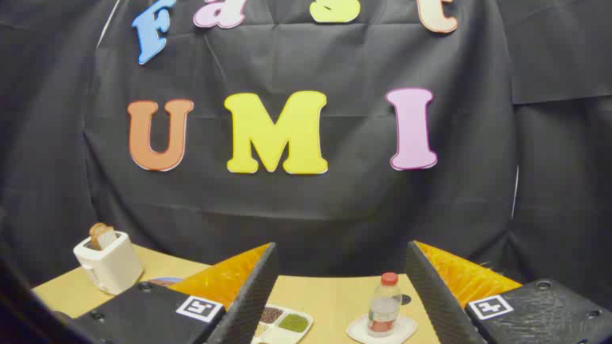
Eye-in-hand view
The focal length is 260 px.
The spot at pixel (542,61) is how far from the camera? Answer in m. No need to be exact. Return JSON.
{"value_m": 0.52}
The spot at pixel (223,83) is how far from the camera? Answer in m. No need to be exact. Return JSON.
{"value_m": 0.82}
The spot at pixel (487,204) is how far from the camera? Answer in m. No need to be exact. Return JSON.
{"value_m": 0.77}
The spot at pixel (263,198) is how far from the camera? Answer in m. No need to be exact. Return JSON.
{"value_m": 0.84}
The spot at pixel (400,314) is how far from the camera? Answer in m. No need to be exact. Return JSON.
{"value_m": 0.50}
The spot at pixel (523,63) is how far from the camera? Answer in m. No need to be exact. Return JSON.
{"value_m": 0.62}
